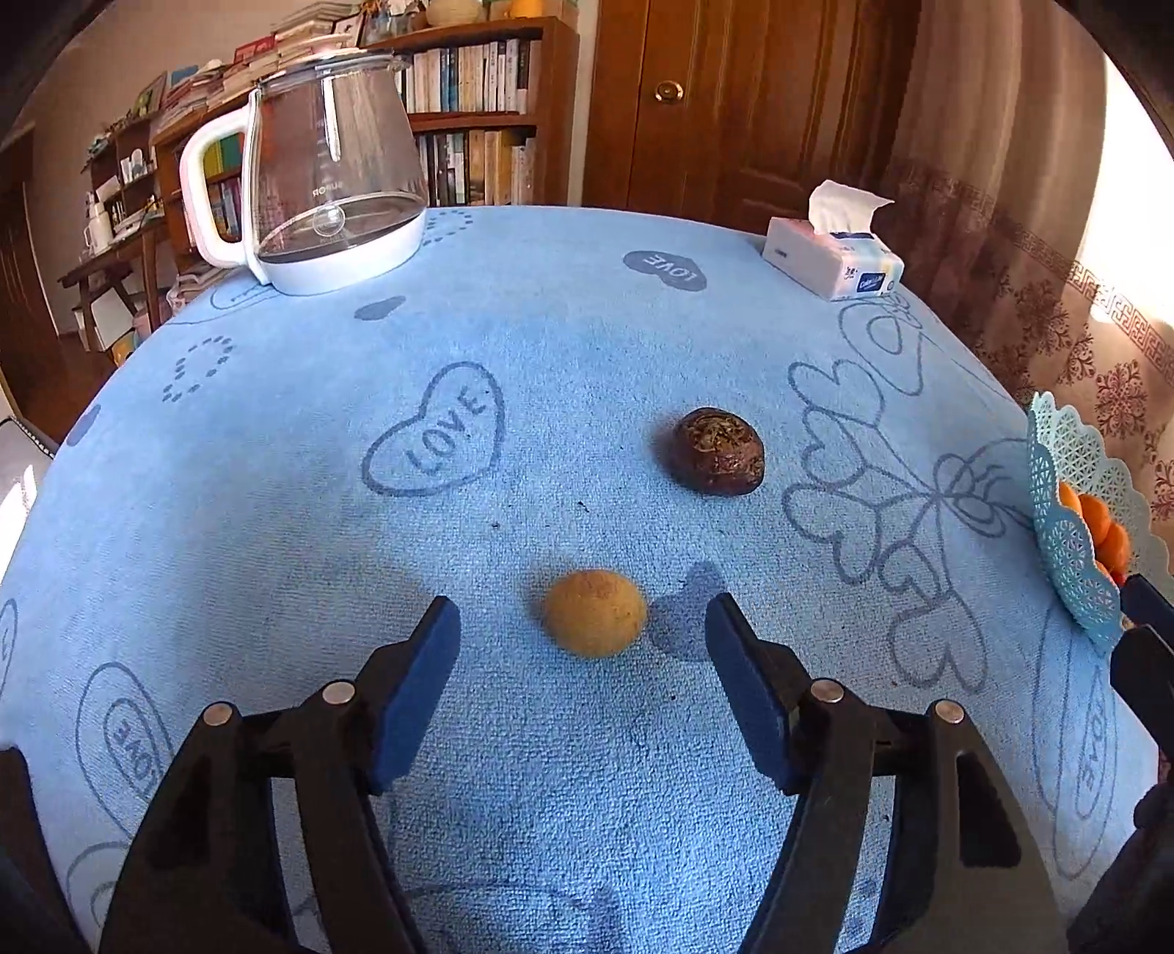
With a horizontal ruler's zero at the left edge of the photo, which has the larger reading, the small tan round fruit seen at (593, 610) or the white tissue pack seen at (829, 249)?
the white tissue pack

If the arm drove the camera straight at either of the white tissue pack seen at (829, 249) or the small tan round fruit seen at (593, 610) at the same speed, which would leave more time to stop before impact?
the white tissue pack

After rotating the image 180 degrees, would the small tan round fruit seen at (593, 610) be shown lower than the dark purple wrinkled fruit seen at (719, 455)?
no

Cutting a strip off one side of this photo to lose the white tissue pack seen at (829, 249) but keep the small tan round fruit seen at (593, 610), which side should I cut, left or right?
right

With fake shallow focus locked on the nearest part of the scene, which of the white tissue pack seen at (829, 249) or the small tan round fruit seen at (593, 610) would look crisper?
the small tan round fruit

